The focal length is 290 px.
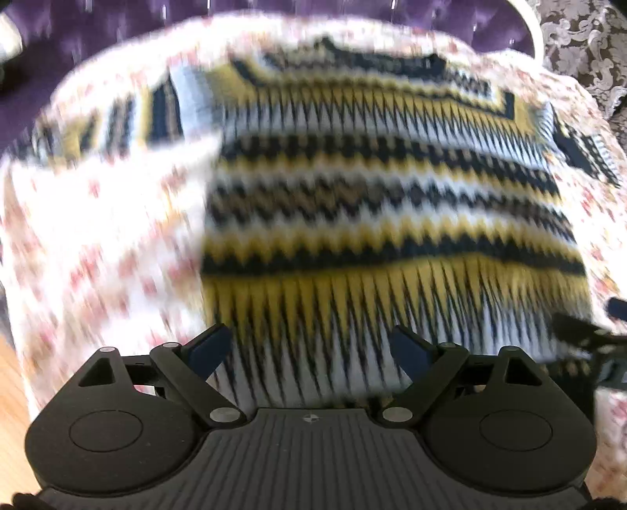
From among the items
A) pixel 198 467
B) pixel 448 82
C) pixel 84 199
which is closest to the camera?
pixel 198 467

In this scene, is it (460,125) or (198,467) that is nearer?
(198,467)

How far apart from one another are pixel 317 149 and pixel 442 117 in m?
0.161

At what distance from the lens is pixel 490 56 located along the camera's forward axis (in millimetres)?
414

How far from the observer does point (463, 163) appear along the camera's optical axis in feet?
0.799

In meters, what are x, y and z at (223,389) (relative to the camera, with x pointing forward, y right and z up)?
(0.159, -0.052, -0.077)

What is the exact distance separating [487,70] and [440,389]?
56.5 centimetres

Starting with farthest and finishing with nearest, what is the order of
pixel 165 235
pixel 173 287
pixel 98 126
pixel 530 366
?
pixel 98 126
pixel 165 235
pixel 173 287
pixel 530 366

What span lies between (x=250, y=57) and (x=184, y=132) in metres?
0.158

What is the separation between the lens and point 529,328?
179 mm

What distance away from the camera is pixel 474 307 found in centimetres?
18.5

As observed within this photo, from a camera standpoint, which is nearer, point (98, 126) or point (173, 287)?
point (173, 287)

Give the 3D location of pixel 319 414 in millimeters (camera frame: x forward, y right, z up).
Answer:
(62, 2, -35)

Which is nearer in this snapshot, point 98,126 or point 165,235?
point 165,235

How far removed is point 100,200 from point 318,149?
0.751ft

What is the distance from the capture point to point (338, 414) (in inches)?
2.41

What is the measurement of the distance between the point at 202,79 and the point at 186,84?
0.065ft

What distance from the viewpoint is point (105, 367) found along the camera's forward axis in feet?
0.250

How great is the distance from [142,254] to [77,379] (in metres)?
0.176

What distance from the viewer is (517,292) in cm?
19.1

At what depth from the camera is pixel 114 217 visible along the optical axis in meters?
0.239

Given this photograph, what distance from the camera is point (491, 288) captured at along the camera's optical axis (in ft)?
0.627

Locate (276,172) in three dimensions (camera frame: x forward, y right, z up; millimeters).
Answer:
(224, -26, 71)
